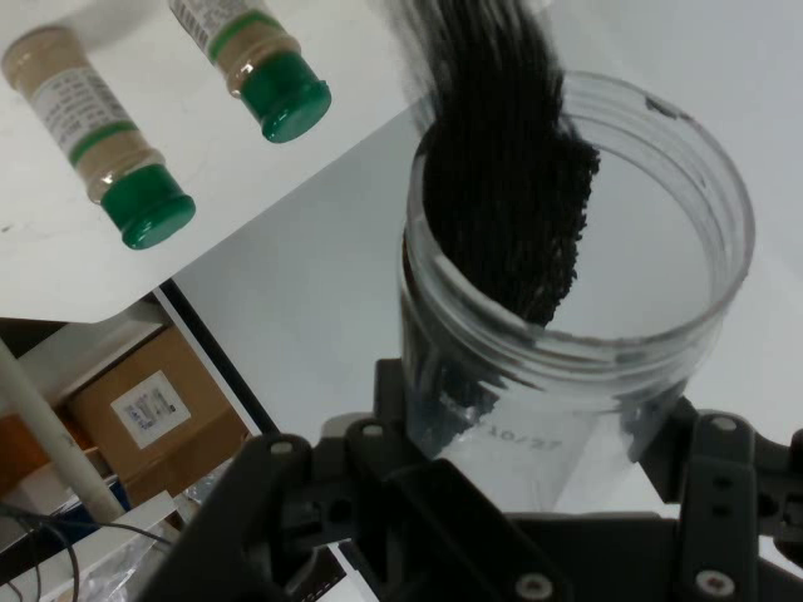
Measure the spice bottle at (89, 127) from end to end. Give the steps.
Actual size: about 10.6 cm
Opposite edges: (23, 36), (169, 236)
Size in the image = sqrt((169 - 23)^2 + (236 - 36)^2) = 248 px
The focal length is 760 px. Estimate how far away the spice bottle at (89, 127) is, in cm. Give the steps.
Depth = focal length * actual size / size in the image = 760 * 10.6 / 248 = 32.5 cm
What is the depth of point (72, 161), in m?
0.341
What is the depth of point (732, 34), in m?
0.807
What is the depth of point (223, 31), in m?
0.327
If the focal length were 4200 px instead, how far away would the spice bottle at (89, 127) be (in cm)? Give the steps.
Depth = focal length * actual size / size in the image = 4200 * 10.6 / 248 = 179.5 cm
